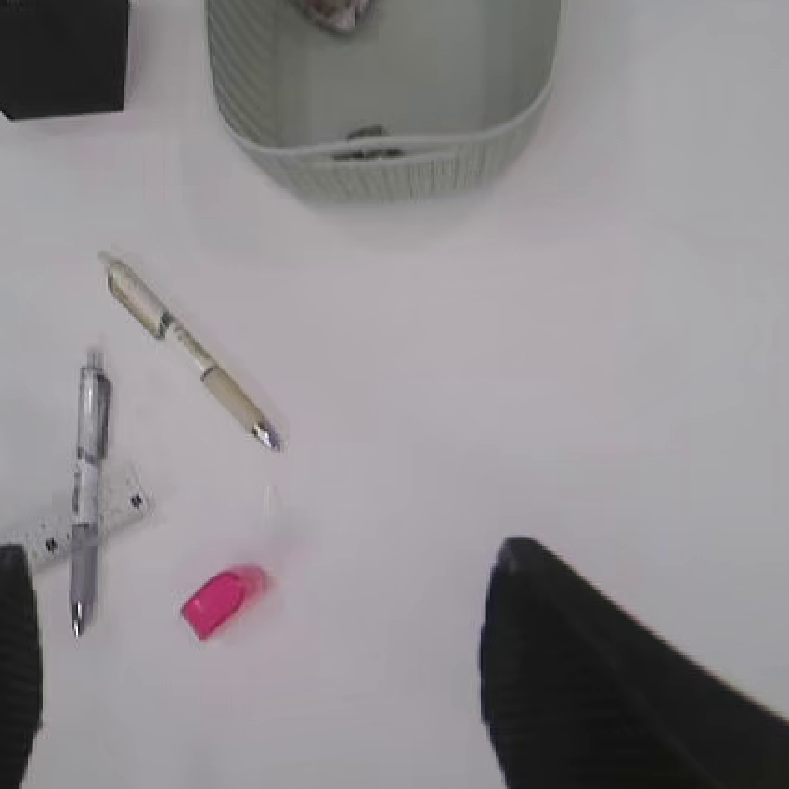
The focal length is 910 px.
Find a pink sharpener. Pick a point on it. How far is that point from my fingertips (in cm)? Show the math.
Where the fingertips would meet: pixel (254, 568), depth ≈ 12.1 cm
Pink sharpener: pixel (219, 598), depth ≈ 41.6 cm
Ahead = object depth - fingertip depth = 41.6 - 12.1 = 29.5 cm
Right of the fingertips ≈ -1.9 cm
Down from the fingertips ≈ 7.6 cm
Straight-line distance = sqrt(ahead^2 + right^2 + down^2) = sqrt(29.5^2 + (-1.9)^2 + 7.6^2) = 30.5 cm
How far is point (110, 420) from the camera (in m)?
0.482
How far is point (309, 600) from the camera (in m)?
0.442
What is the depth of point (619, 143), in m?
0.453
